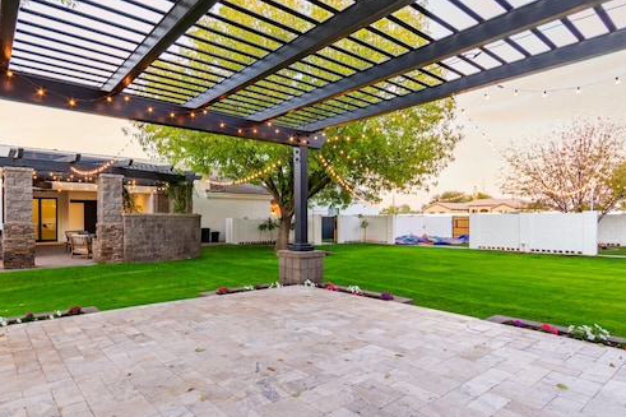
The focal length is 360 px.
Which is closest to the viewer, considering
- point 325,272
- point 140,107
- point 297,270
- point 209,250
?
point 140,107

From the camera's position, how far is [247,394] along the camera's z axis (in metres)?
2.46

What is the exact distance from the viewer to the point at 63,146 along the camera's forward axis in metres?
15.2

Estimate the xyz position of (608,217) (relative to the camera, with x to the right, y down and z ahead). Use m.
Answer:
(12.38, 0.44, 16.76)

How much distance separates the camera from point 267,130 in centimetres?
635

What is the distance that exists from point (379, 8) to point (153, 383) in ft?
11.1

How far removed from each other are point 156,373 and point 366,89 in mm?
4474

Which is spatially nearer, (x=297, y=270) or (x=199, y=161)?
(x=297, y=270)

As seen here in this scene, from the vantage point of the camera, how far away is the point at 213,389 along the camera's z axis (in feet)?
8.23

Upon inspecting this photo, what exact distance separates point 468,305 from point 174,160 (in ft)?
30.9

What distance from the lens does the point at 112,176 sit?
9.77 metres

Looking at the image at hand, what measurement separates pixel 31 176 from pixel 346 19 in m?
9.28

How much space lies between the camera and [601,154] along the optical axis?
1825 centimetres

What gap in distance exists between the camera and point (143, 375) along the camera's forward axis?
8.82 ft

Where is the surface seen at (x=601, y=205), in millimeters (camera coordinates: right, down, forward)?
(13457, -51, 18698)

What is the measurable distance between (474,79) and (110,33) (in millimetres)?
4060

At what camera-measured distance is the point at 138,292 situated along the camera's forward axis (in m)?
6.18

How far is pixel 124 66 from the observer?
396 centimetres

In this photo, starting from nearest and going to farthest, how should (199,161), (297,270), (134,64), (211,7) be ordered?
(211,7), (134,64), (297,270), (199,161)

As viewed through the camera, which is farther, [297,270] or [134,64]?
[297,270]

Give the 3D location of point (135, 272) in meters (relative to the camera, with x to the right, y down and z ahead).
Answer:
(-4.31, 1.55, 8.31)

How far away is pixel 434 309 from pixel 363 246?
435 inches

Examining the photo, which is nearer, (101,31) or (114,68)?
(101,31)
